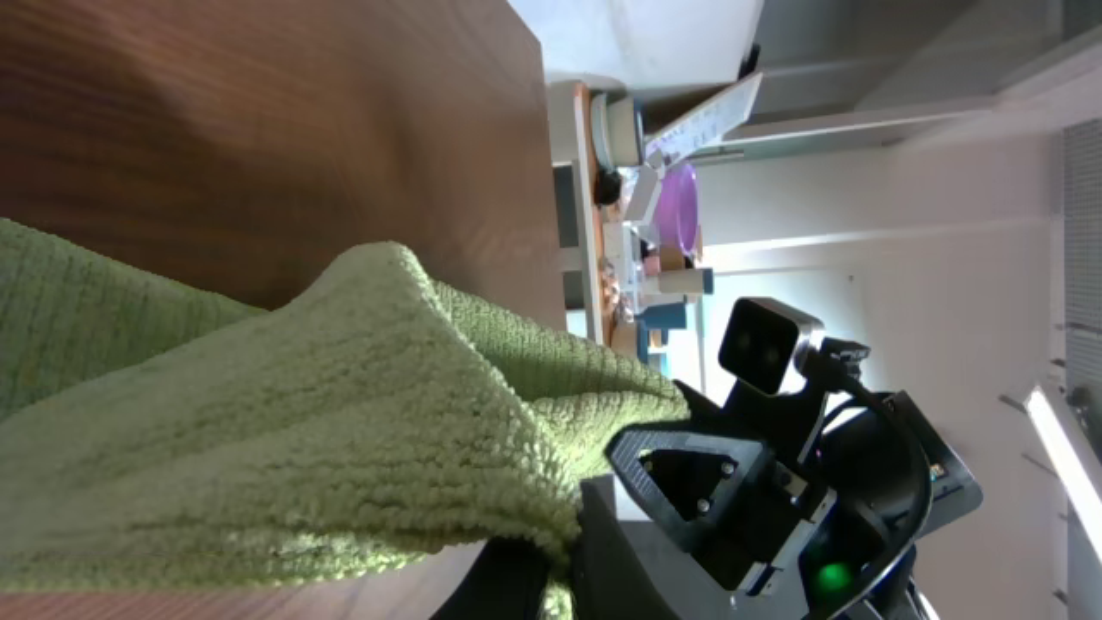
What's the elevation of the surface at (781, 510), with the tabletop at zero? It's 25.8 cm up.
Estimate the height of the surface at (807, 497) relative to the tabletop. Its height is 27.0 cm.
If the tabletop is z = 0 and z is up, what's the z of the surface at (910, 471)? Its height is 33.0 cm.
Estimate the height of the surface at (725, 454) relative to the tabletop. Its height is 23.4 cm.
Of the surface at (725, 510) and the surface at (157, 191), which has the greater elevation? The surface at (725, 510) is higher.
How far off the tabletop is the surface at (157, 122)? It's 0.0 cm up.
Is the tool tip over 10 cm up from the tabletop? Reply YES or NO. YES
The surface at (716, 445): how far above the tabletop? Its height is 23.0 cm.
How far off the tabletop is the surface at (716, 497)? It's 22.9 cm up.
